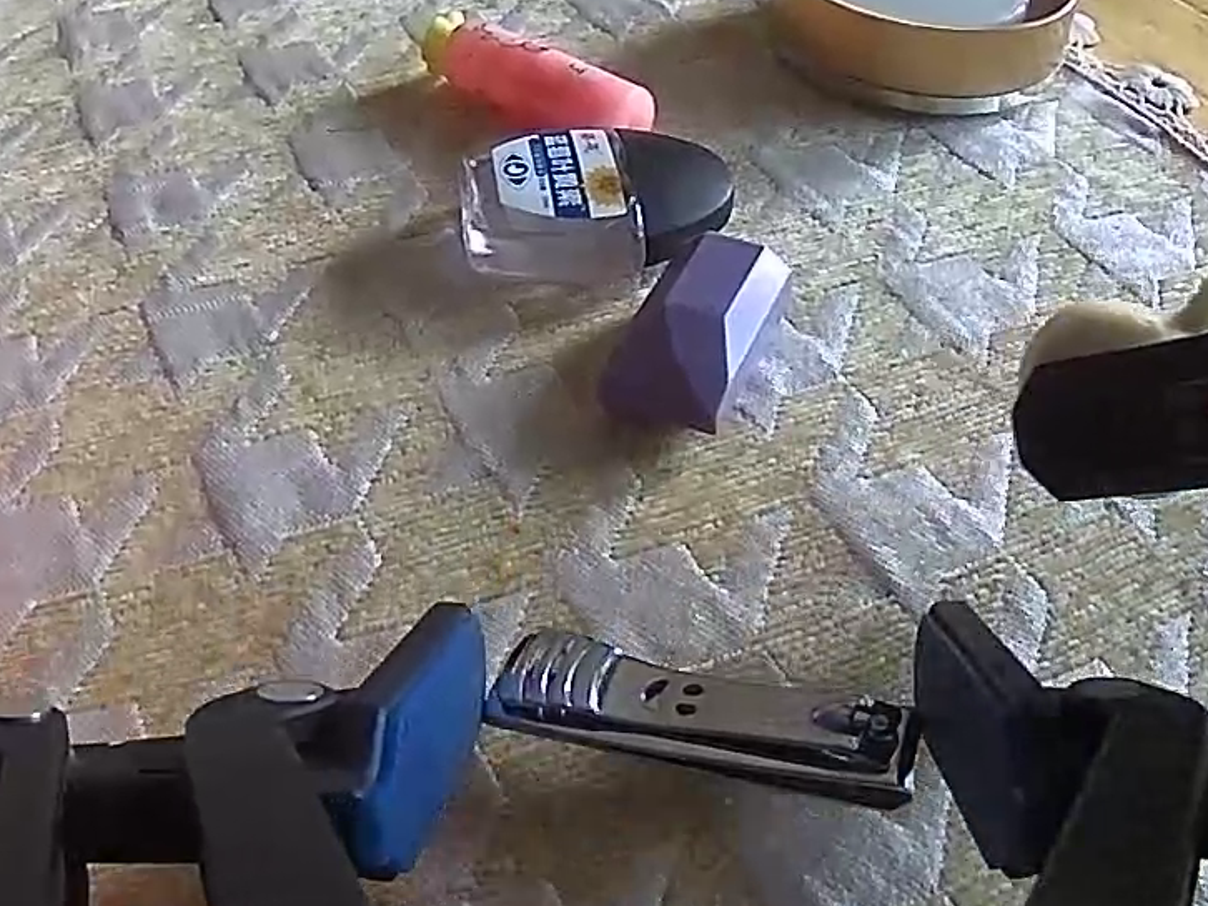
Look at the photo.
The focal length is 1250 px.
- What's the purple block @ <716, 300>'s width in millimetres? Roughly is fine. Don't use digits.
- twenty millimetres
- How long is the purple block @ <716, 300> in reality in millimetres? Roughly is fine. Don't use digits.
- thirty-seven millimetres
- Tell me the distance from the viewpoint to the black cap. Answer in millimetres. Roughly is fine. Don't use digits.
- two hundred thirty-seven millimetres
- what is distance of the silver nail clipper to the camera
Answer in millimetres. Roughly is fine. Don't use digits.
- one hundred fifty-three millimetres
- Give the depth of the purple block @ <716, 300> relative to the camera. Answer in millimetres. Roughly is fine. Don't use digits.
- two hundred eight millimetres
